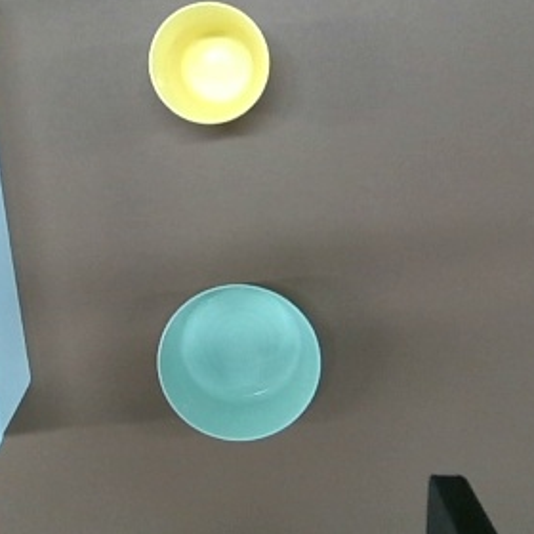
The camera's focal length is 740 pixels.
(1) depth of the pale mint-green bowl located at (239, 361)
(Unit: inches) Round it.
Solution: The depth is 23in.
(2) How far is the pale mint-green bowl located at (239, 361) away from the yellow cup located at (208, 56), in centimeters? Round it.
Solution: About 24cm apart.
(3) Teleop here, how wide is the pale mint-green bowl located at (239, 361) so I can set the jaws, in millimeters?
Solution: I'd put it at 122mm.
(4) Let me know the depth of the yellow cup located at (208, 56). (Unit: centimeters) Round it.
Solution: Maybe 55cm.
